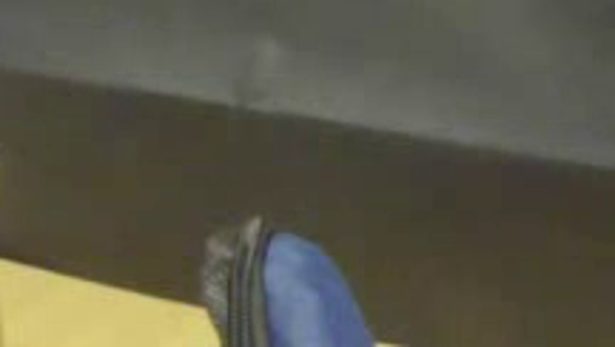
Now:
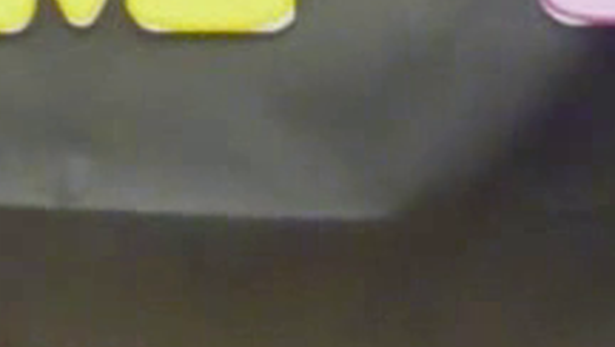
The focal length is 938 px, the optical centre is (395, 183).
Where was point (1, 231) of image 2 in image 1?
[164, 132]
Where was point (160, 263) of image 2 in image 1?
[368, 192]
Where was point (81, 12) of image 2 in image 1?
out of view
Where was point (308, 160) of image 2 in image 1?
[581, 80]
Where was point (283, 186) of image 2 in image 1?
[541, 111]
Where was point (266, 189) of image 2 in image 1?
[518, 112]
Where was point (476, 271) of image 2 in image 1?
out of view
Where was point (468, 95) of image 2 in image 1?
out of view
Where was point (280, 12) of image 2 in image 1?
out of view
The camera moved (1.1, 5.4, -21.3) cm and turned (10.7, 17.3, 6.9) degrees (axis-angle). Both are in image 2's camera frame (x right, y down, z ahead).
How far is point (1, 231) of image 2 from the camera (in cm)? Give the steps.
In image 1: (164, 132)
Lens distortion: too large to triangulate
Estimated depth ≈ 77.5 cm
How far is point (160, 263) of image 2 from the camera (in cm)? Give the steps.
In image 1: (368, 192)
Lens distortion: too large to triangulate
Estimated depth ≈ 78.2 cm
